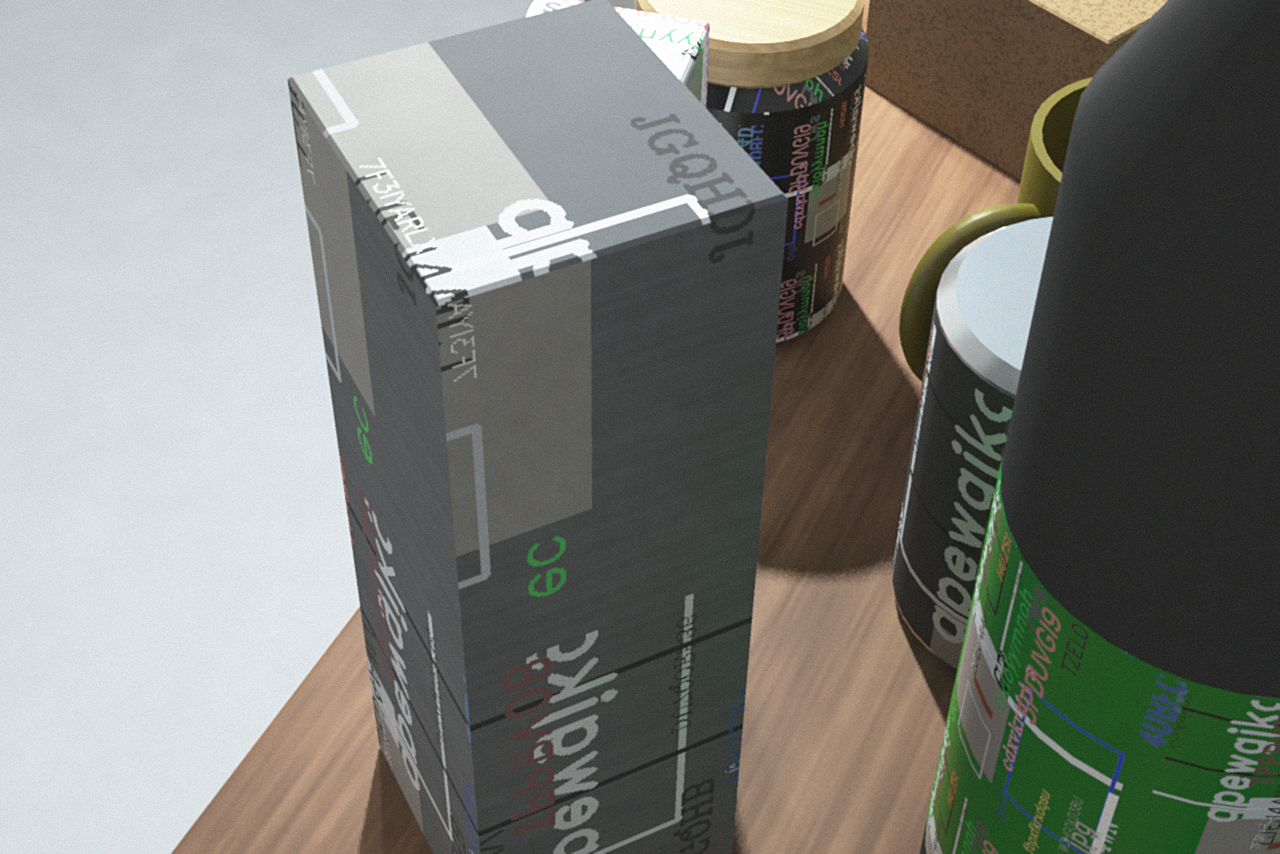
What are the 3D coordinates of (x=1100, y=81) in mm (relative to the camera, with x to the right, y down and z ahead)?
(73, -55, 298)

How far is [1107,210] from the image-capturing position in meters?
0.281

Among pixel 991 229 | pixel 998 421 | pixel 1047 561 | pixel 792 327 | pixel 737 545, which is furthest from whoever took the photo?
pixel 792 327

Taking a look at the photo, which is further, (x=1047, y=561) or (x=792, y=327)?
(x=792, y=327)

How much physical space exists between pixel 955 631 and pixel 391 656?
155 mm

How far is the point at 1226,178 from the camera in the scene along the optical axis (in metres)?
0.266

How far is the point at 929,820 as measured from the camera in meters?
0.424

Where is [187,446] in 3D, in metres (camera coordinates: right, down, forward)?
(-0.383, 0.017, 1.599)

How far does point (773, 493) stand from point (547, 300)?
25.6 centimetres

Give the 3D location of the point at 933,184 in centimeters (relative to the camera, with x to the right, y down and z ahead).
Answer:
(10.4, -8.6, 67.1)

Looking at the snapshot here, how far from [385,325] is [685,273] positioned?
56mm

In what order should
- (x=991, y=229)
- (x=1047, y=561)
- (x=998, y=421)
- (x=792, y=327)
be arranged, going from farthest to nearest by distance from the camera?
1. (x=792, y=327)
2. (x=991, y=229)
3. (x=998, y=421)
4. (x=1047, y=561)

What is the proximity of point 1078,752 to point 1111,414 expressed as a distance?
3.07 inches

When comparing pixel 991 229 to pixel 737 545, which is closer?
pixel 737 545

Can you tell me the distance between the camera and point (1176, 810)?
340 millimetres

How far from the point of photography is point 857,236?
650 mm

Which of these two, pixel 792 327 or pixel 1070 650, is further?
pixel 792 327

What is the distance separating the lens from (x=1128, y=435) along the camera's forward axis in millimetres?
295

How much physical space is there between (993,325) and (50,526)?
4.014ft

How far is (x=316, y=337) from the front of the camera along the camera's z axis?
170.0 centimetres

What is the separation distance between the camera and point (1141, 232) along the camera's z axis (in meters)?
0.276

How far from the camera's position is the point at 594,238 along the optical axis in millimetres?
316

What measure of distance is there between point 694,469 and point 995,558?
0.194 feet
